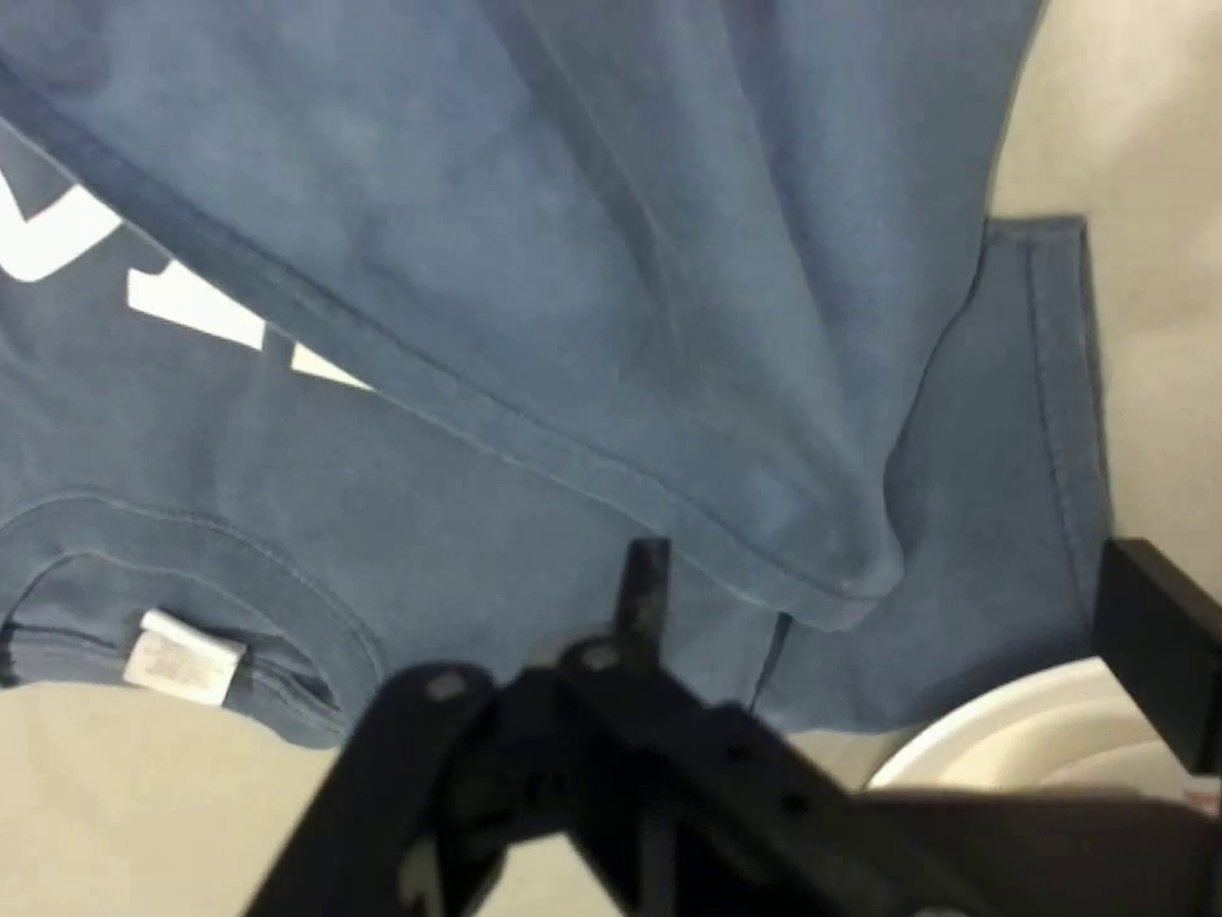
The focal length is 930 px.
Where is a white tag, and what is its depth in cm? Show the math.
Pixel: (185, 657)
Opposite edges: (135, 643), (230, 682)
Apparent size = √((230 − 135)² + (682 − 643)²) = 103 px
Actual size ≈ 3.5 cm
Distance from the camera = focal length × actual size / apparent size = 930 × 3.5 / 103 = 31.6 cm
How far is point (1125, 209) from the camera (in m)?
0.271
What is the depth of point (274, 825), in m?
0.391
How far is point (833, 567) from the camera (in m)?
0.321
